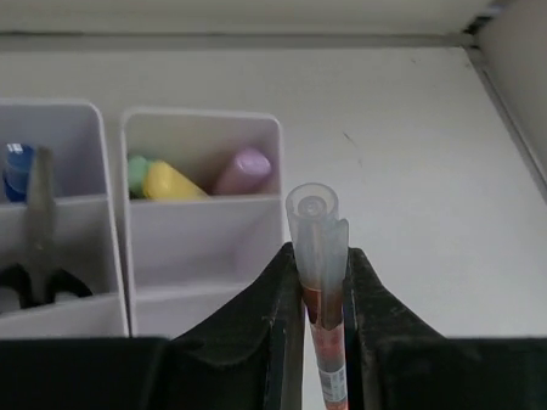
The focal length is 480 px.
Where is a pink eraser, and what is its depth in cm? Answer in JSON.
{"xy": [249, 167], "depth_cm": 30.3}
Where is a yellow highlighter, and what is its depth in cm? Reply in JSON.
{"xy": [165, 184], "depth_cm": 27.5}
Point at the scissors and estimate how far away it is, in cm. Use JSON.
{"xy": [35, 281], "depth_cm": 27.6}
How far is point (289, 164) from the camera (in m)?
0.463
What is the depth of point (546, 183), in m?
0.666
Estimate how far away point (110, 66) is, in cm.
41.7
